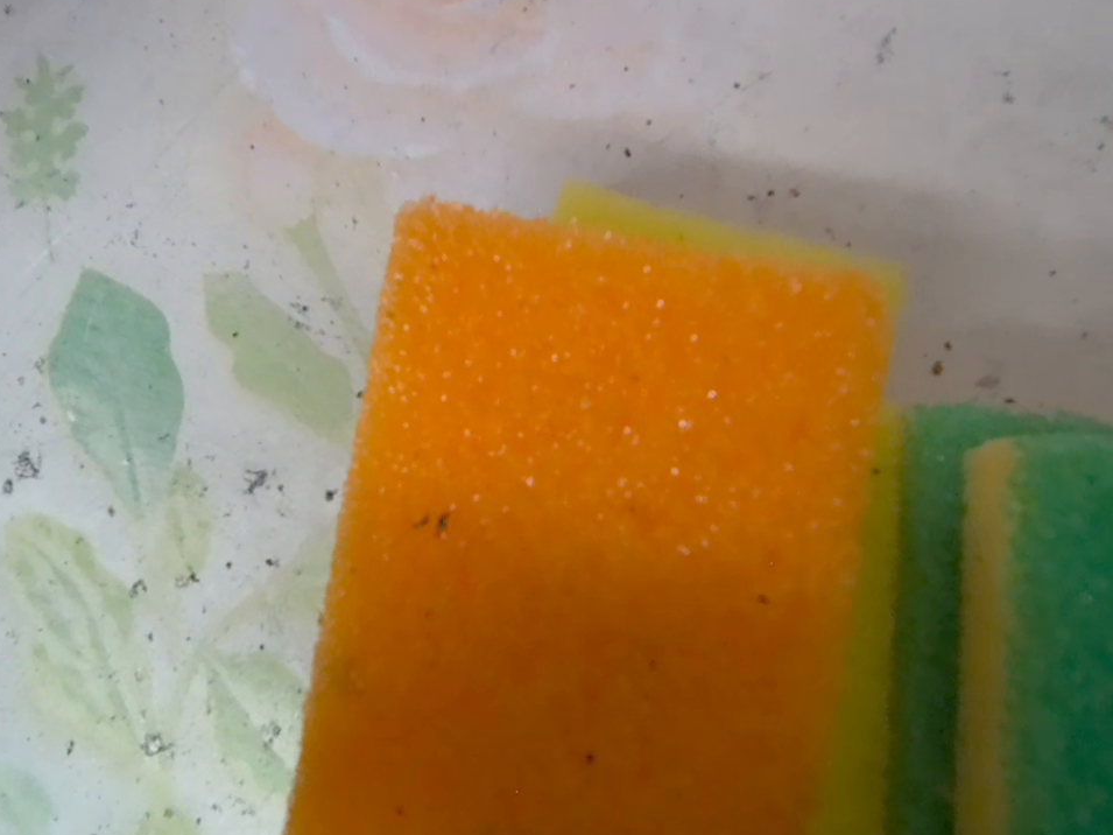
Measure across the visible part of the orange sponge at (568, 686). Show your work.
Real size: about 6.4 cm
Opposite edges: (318, 648), (829, 726)
Size in pixels = sqrt((829 - 318)^2 + (726 - 648)^2) = 517 px
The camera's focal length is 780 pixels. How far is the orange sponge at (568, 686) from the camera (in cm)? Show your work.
Depth = focal length * real size / size in pixels = 780 * 6.4 / 517 = 9.7 cm
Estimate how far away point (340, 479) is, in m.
0.17
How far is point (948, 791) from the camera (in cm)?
11.0
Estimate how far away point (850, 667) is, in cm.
11.7
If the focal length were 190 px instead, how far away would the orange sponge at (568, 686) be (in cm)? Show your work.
Depth = focal length * real size / size in pixels = 190 * 6.4 / 517 = 2.4 cm
